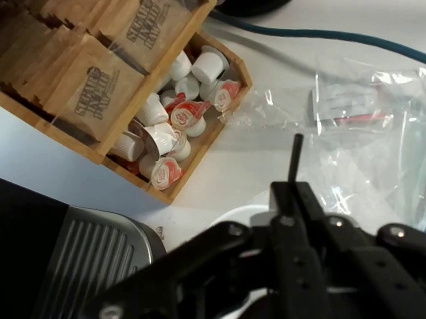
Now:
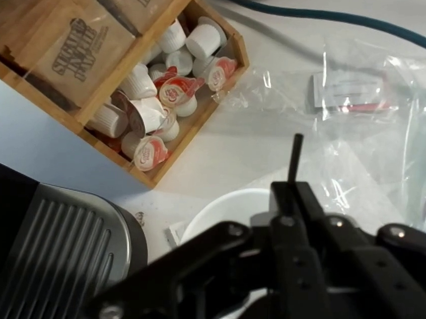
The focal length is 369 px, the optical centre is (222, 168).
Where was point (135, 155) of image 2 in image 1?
[151, 176]
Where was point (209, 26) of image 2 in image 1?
[211, 53]
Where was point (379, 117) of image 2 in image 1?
[375, 126]
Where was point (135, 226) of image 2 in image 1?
[155, 239]
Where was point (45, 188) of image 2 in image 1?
[74, 210]
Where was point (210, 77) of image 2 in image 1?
[216, 99]
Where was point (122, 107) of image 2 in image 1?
[137, 134]
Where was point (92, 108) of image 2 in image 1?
[111, 141]
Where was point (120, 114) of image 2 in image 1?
[136, 140]
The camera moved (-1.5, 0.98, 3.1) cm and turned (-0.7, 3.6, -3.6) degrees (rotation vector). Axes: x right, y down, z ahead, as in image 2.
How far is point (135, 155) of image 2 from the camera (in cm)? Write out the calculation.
In image 1: (151, 176)
Lens distortion: small
Corrected for the turn = (151, 176) rotated by (0.7, -3.6, 3.6) degrees = (126, 166)
Shift in y = 166 - 155 = 11 px
Pixels from centre = 166 - 168 = -2 px
Depth = (focal length × move down - pixels from centre × move ahead) / shift = (369 × 0.98 - (-2) × 3.1) / 11 = (361.62 - (-6.2)) / 11 = 367.82 / 11 = 33.4 cm
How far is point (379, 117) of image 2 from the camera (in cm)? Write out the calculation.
In image 1: (375, 126)
Lens distortion: small
Corrected for the turn = (375, 126) rotated by (0.7, -3.6, 3.6) degrees = (351, 131)
Shift in x = 351 - 379 = -28 px
Pixels from centre = 351 - 222 = 129 px
Depth = (focal length × move right - pixels from centre × move ahead) / shift = (369 × (-1.5) - 129 × 3.1) / (-28) = (-553.5 - 399.9) / (-28) = -953.4 / (-28) = 34.0 cm
